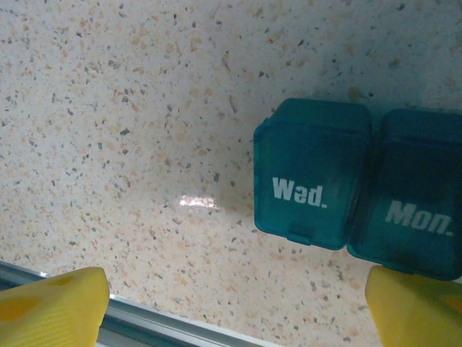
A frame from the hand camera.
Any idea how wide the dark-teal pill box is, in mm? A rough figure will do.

29

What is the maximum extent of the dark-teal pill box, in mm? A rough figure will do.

44

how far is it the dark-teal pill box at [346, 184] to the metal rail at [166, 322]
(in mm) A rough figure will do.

129

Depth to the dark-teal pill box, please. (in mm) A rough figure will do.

73

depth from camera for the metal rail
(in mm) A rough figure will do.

153

